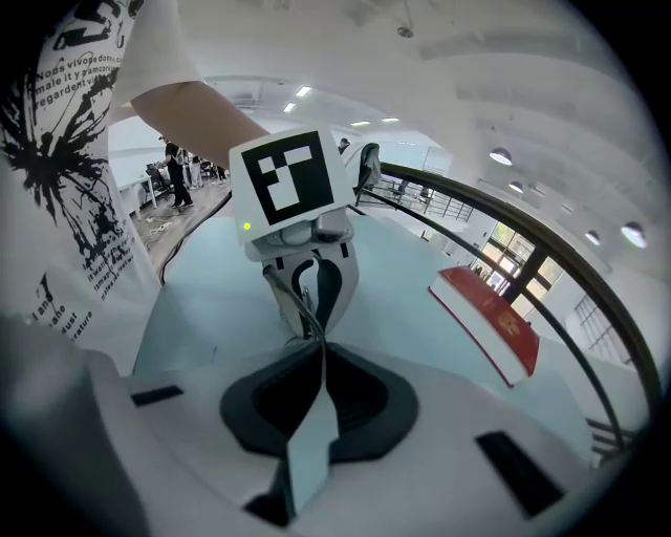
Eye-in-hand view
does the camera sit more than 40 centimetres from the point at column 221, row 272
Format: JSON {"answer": false}
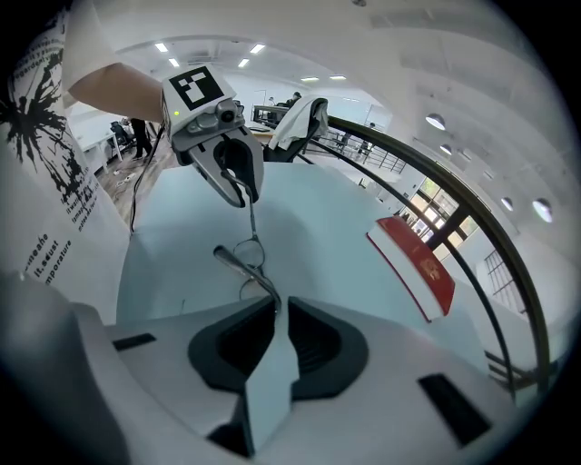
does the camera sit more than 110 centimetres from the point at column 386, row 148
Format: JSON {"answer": false}
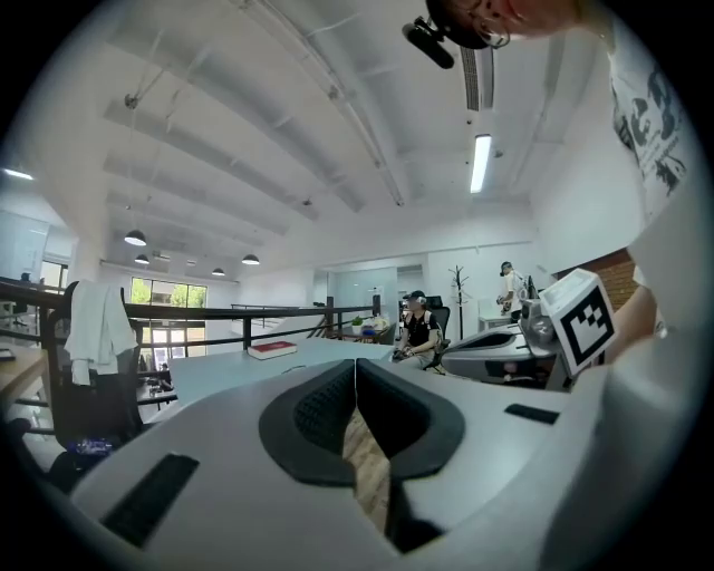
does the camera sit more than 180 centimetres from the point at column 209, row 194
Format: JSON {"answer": true}
